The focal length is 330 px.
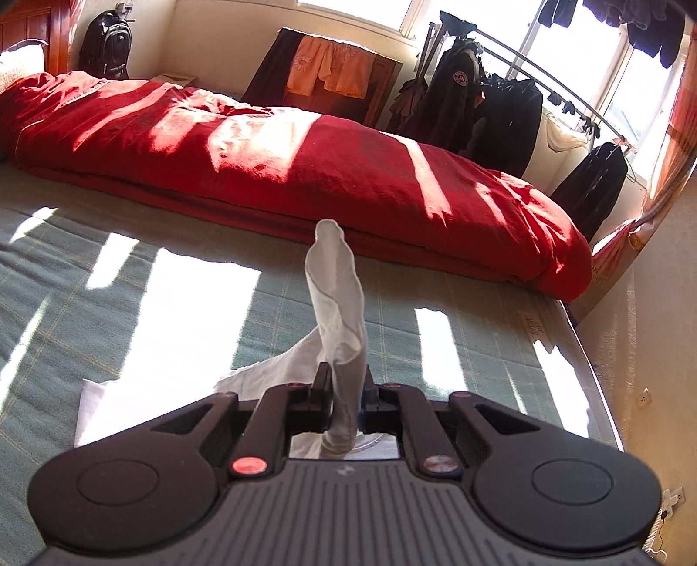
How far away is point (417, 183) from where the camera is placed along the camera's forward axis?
659 millimetres

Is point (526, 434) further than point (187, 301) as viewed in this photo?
No

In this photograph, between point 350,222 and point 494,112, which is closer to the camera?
point 350,222

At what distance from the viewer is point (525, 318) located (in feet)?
2.210

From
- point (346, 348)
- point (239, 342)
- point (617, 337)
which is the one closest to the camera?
point (346, 348)

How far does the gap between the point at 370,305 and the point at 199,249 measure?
303 mm

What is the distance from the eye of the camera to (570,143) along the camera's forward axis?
1693 millimetres

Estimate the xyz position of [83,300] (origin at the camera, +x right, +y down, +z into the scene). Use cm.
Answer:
(-37.3, 0.8, 35.2)

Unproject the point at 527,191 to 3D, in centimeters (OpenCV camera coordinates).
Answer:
(55.6, -31.5, 84.0)

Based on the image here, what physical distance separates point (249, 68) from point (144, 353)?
206.2 cm

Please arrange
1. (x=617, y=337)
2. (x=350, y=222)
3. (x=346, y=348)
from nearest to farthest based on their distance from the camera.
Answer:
(x=346, y=348) < (x=350, y=222) < (x=617, y=337)

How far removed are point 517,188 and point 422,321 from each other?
63.5cm

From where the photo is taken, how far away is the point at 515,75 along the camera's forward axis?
62.50 inches

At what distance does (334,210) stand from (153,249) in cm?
33.1

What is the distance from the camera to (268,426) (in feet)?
0.244

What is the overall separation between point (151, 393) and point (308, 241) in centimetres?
38.8

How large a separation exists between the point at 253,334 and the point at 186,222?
0.277 meters

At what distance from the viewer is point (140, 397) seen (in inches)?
11.85

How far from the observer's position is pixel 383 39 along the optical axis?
1.588 meters

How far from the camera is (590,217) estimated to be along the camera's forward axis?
4.816 feet

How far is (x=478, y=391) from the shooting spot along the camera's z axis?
0.466m

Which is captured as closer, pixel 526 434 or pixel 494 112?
pixel 526 434

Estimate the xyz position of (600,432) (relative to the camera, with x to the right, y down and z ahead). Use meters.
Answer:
(0.545, 0.294, 0.487)
